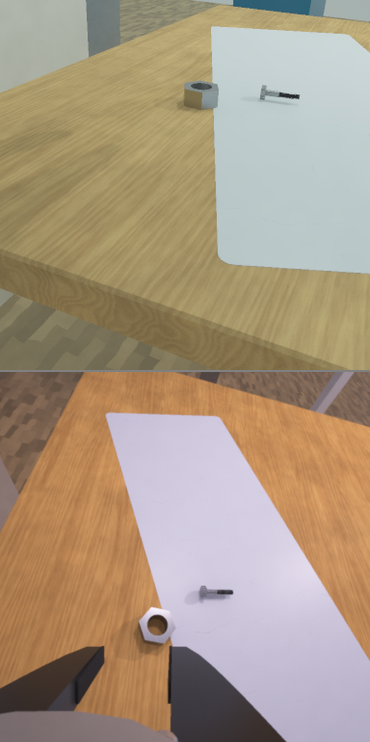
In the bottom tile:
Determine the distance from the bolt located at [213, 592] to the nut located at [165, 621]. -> I get 6.6 cm.
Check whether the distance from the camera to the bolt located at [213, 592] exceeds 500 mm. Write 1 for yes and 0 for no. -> 0
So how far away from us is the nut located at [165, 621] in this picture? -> Somewhere near 23.7 cm.
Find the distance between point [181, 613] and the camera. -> It's 25.8 cm away.
